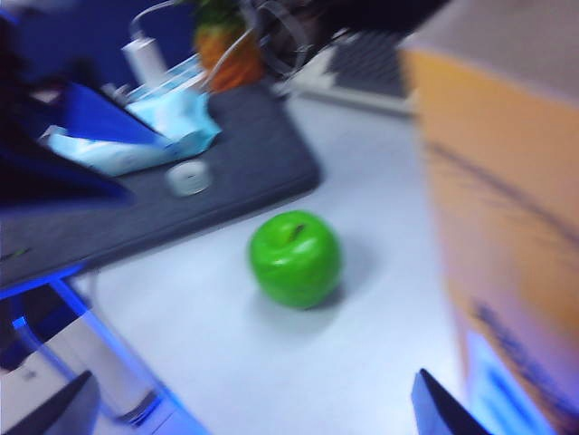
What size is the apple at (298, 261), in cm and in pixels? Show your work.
True size ≈ 8.2 cm
Endpoints: (262, 224), (330, 293)
Size in pixels = √((330 - 262)² + (293 - 224)²) = 97 px
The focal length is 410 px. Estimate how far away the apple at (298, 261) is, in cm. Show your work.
Distance from the camera = focal length × true size / size in pixels = 410 × 8.2 / 97 = 34.7 cm
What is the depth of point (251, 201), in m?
0.465
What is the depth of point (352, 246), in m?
0.407
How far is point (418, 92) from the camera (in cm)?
8.9
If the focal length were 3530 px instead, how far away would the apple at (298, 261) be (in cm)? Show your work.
Distance from the camera = focal length × true size / size in pixels = 3530 × 8.2 / 97 = 298.4 cm
